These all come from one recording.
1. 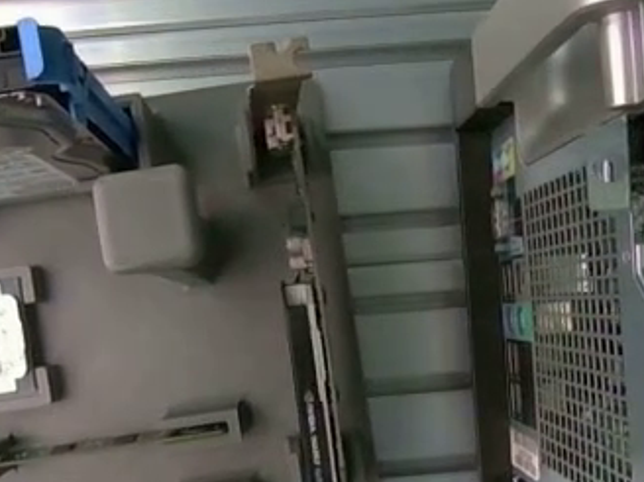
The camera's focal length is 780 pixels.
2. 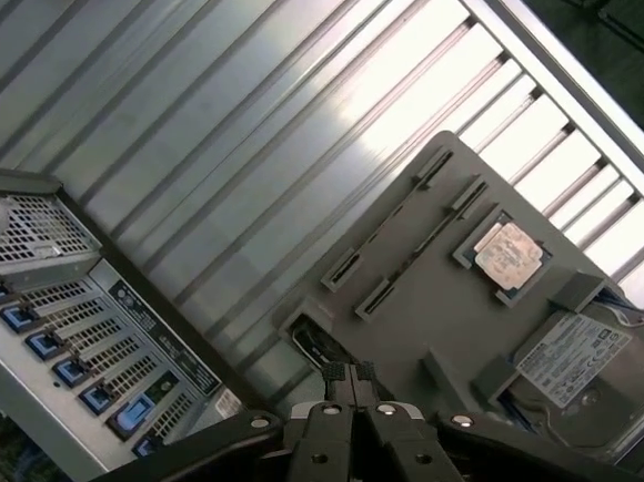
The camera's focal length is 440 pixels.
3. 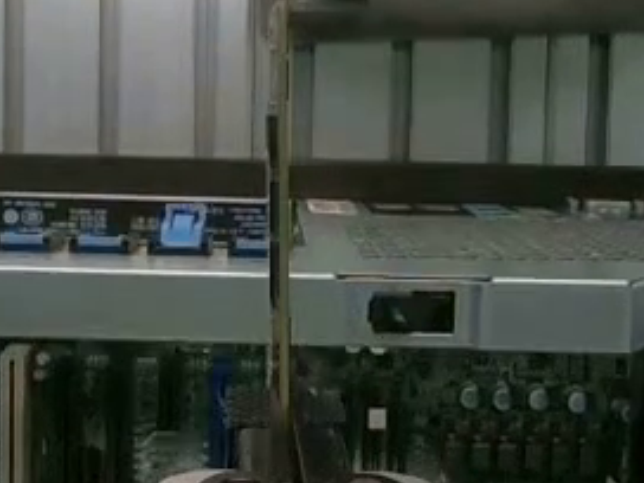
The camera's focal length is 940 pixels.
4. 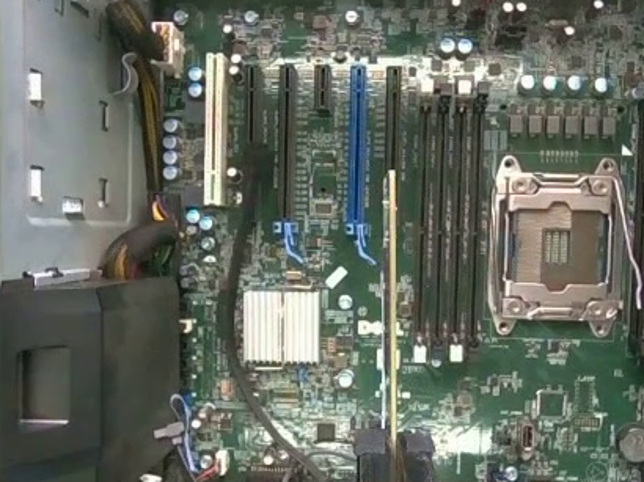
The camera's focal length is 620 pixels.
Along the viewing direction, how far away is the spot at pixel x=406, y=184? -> 358 mm
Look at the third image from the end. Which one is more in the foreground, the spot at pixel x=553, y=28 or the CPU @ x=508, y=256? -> the CPU @ x=508, y=256
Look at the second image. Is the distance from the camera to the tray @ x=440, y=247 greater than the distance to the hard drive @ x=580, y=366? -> yep
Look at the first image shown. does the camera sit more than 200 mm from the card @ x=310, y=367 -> yep
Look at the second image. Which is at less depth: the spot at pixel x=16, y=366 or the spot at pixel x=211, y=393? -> the spot at pixel x=16, y=366
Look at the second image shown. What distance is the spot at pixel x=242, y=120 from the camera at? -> 365 mm
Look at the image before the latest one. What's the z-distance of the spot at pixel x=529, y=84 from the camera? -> 382 mm
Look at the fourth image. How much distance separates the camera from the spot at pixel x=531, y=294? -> 346 mm
